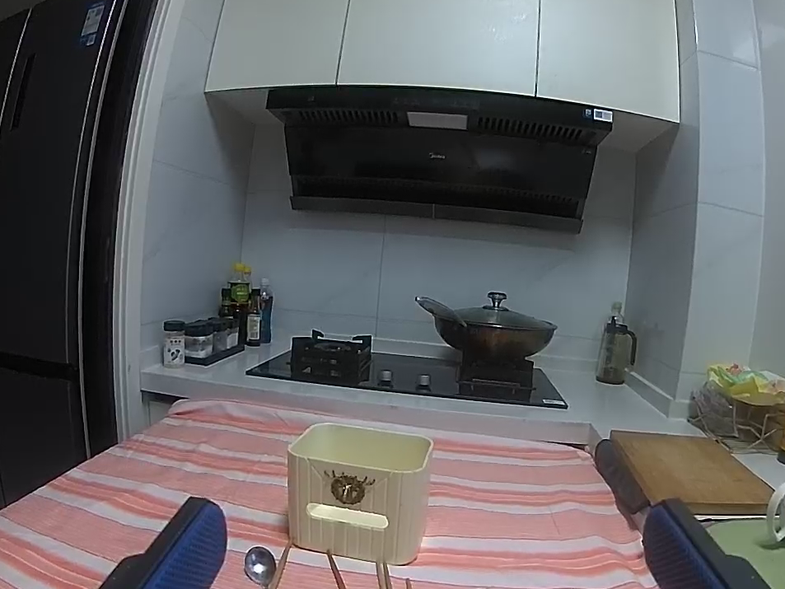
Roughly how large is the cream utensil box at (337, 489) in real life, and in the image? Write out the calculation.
Real span ~ 16.1 cm
Endpoints: (288, 483), (427, 502)
Span in pixels = sqrt((427 - 288)**2 + (502 - 483)**2) = 140 px
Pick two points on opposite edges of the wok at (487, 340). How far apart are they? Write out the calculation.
Real span ~ 14.7 cm
Endpoints: (485, 304), (489, 363)
Span in pixels = sqrt((489 - 485)**2 + (363 - 304)**2) = 59 px
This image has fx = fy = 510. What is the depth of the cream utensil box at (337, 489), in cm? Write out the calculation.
Distance = focal length * real span / span in pixels = 510 * 16.1 / 140 = 58.6 cm
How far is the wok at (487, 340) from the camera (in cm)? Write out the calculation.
Distance = focal length * real span / span in pixels = 510 * 14.7 / 59 = 127.1 cm
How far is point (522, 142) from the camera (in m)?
1.293
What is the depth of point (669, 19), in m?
1.034
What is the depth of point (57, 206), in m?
0.951
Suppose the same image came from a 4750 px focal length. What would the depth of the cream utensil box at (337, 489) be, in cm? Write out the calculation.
Distance = focal length * real span / span in pixels = 4750 * 16.1 / 140 = 546.2 cm
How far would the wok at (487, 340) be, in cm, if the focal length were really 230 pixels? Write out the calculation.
Distance = focal length * real span / span in pixels = 230 * 14.7 / 59 = 57.3 cm
